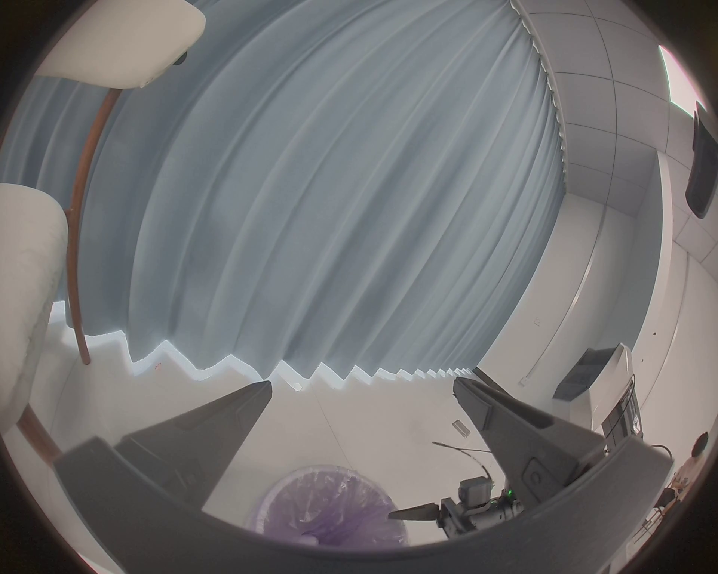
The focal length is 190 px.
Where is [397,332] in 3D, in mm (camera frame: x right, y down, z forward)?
(183, 216, 899)

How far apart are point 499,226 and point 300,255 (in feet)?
3.591

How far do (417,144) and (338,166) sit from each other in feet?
0.973

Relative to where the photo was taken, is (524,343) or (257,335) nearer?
(257,335)

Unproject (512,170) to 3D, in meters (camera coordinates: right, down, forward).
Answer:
(0.837, -0.636, 0.786)

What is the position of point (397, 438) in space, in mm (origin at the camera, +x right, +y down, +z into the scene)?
(154, 614, 652)

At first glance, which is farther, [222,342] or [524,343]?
[524,343]

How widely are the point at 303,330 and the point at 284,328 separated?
0.423 ft

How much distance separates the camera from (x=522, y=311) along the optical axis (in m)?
1.858

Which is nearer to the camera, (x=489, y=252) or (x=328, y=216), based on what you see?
(x=328, y=216)

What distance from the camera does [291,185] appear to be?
0.432 metres

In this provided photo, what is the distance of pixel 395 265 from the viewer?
2.345 feet

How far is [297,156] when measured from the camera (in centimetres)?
39.4

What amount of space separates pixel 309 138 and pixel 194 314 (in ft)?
1.753

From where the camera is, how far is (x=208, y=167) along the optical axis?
311mm

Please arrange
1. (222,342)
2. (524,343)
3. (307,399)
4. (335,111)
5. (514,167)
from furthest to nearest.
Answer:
(524,343) → (514,167) → (307,399) → (222,342) → (335,111)

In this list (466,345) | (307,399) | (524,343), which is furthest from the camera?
(524,343)

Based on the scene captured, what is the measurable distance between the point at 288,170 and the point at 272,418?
2.247ft

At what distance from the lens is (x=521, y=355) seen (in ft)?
5.785

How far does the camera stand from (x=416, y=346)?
1098 millimetres

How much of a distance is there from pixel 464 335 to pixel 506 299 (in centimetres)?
64.9

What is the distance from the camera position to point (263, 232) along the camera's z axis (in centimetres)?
44.3

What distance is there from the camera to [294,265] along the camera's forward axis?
20.04 inches
